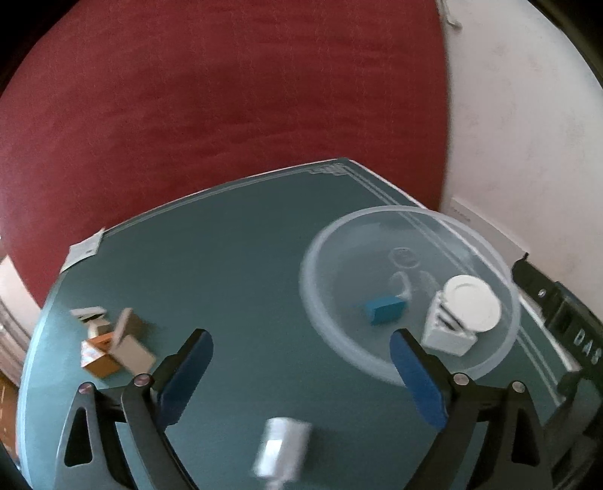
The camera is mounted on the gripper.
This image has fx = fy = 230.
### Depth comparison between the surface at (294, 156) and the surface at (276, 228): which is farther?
the surface at (294, 156)

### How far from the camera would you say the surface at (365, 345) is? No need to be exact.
around 7 in

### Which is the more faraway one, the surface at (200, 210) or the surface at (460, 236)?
the surface at (200, 210)

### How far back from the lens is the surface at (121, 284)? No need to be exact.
around 11 in

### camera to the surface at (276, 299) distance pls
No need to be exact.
around 9 in

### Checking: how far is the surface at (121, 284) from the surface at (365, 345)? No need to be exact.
around 13 in

